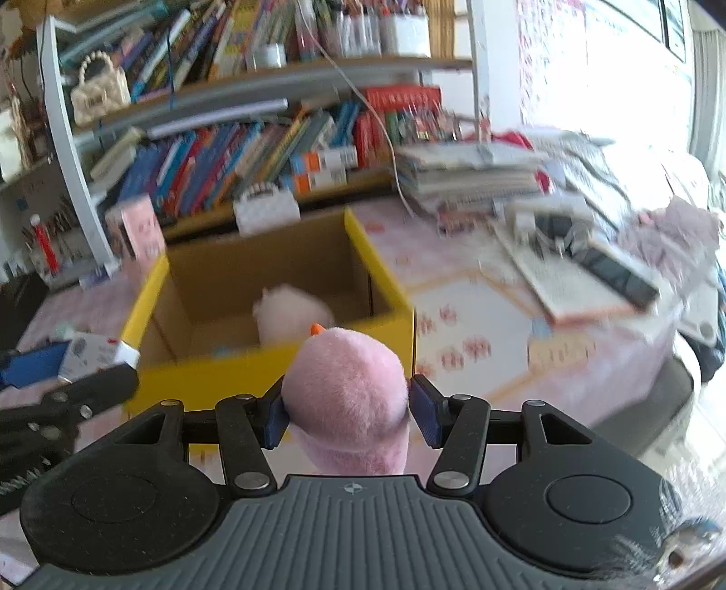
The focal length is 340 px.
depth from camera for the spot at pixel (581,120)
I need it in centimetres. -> About 112.5 centimetres from the camera.
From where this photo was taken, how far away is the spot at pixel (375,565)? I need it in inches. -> Its depth is about 1.5 inches.
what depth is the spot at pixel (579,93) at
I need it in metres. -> It's 1.043 metres away.
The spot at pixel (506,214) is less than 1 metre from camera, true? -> Yes.
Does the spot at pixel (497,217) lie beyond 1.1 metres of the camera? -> No.
